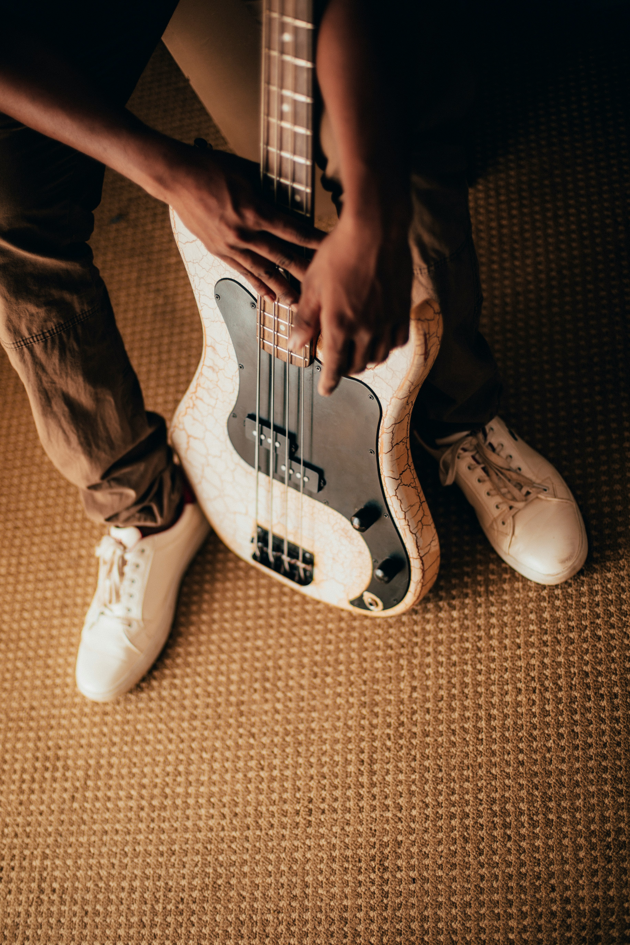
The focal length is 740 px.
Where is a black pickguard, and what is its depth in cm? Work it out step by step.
Pixel: (322, 438)
Edge pixels: (217, 282), (407, 588)
Size in pixels = √((407 − 217)² + (588 − 282)²) = 360 px
Real size ≈ 36.8 cm
Depth = focal length × real size ÷ size in pixels = 740 × 36.8 ÷ 360 = 75.6 cm
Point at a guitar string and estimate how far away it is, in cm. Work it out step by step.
Pixel: (257, 426)
Edge pixels: (257, 557), (259, 296)
Size in pixels = √((259 − 257)² + (557 − 296)²) = 261 px
Real size ≈ 29.2 cm
Depth = focal length × real size ÷ size in pixels = 740 × 29.2 ÷ 261 = 82.8 cm
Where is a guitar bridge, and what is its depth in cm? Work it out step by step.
Pixel: (283, 559)
Edge pixels: (252, 538), (312, 576)
Size in pixels = √((312 − 252)² + (576 − 538)²) = 71 px
Real size ≈ 8.5 cm
Depth = focal length × real size ÷ size in pixels = 740 × 8.5 ÷ 71 = 88.6 cm
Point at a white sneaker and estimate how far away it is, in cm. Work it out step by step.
Pixel: (133, 603)
Edge pixels: (90, 697), (190, 503)
Size in pixels = √((190 − 90)² + (697 − 503)²) = 218 px
Real size ≈ 27.3 cm
Depth = focal length × real size ÷ size in pixels = 740 × 27.3 ÷ 218 = 92.7 cm
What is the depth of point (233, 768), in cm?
86.4
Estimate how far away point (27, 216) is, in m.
0.682
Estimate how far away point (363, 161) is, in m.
0.521
